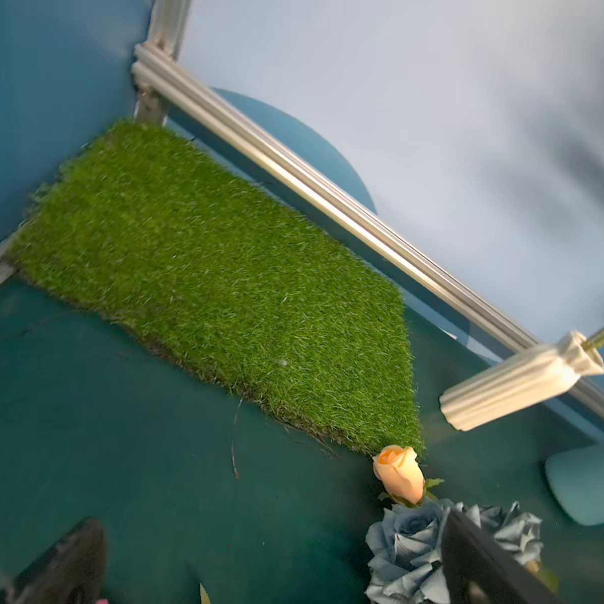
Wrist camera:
Query: how far is the grass mat @ 214,282 from the peach bud @ 400,473 in real life
Use inches. Round it. Return JSON.
Result: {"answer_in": 10}
Query: how long is the thing, the grass mat @ 214,282
Use inches. Round it. Return JSON.
Result: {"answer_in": 18}
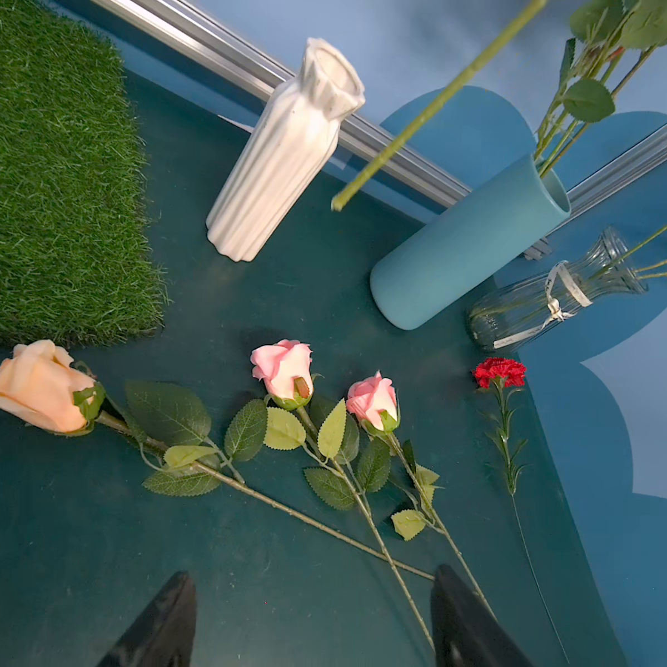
Query: how far is the blue vase @ 468,243 from the red carnation @ 499,371 in real life
Use inches. Round it. Return JSON.
Result: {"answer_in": 9}
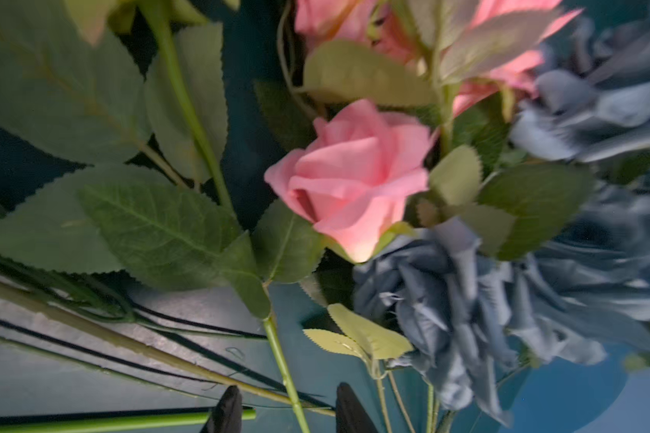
Query: how far is the thin green stem @ 281,367 from the pink rose @ 352,179 in real life
Use inches. Round it. Return JSON.
Result: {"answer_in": 4}
